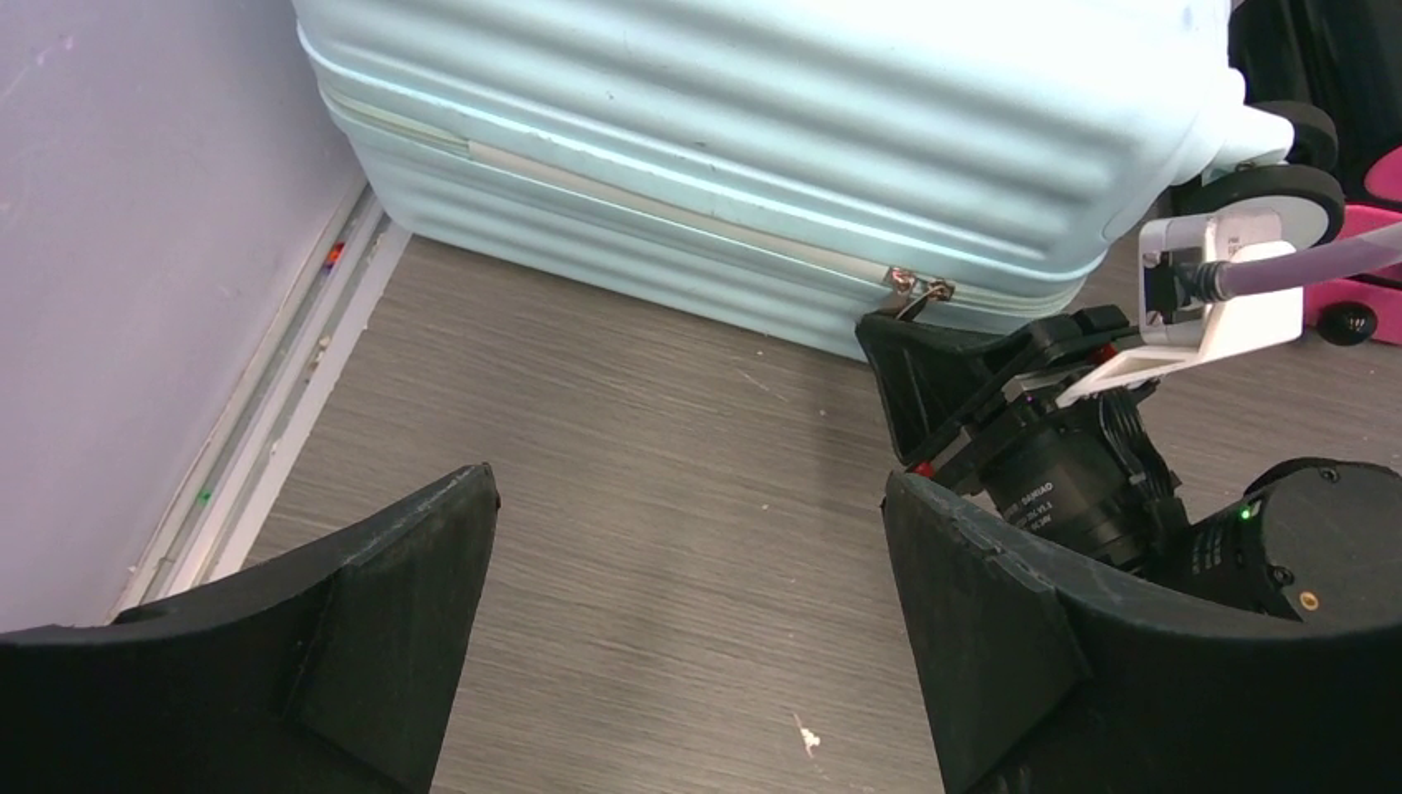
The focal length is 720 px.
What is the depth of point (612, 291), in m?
0.469
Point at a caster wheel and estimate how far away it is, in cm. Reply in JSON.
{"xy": [1346, 326], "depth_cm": 47.4}
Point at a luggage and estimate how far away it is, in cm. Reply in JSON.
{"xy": [781, 164], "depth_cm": 30.6}
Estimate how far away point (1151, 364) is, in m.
0.236
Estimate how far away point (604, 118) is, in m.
0.309
